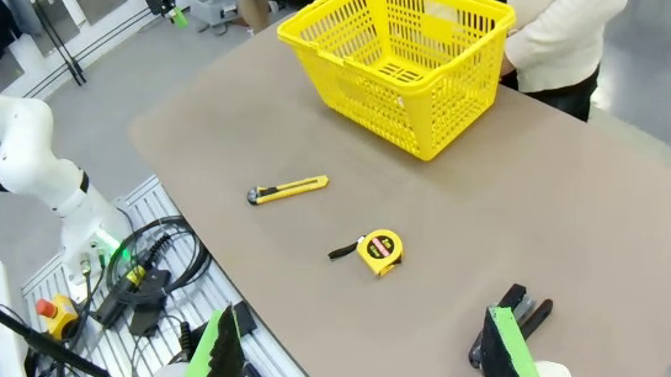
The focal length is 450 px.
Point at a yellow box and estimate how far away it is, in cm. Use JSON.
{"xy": [403, 56], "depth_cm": 90.7}
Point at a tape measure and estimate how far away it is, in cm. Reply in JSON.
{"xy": [378, 248], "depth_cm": 61.7}
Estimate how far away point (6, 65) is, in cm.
303.1
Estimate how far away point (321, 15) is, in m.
0.80
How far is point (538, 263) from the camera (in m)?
0.56
